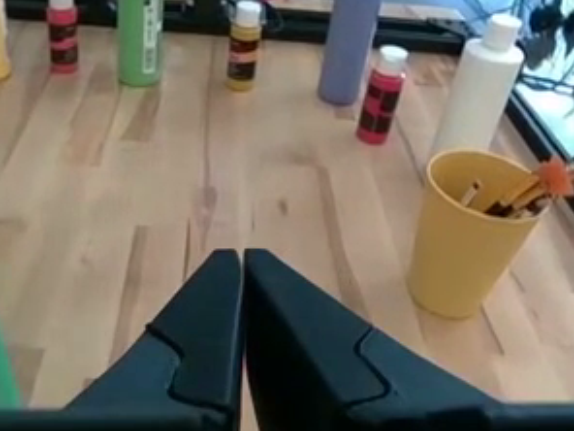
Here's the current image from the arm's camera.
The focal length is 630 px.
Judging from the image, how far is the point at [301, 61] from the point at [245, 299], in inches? It comes to 30.1 inches.
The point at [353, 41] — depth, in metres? Its depth is about 0.692 metres.
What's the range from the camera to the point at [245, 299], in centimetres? It's about 8.8 centimetres away.
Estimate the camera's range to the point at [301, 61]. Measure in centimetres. Around 82.3 centimetres.
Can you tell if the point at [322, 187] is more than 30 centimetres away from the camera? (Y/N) Y
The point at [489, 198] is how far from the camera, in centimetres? Looks like 49.3 centimetres.
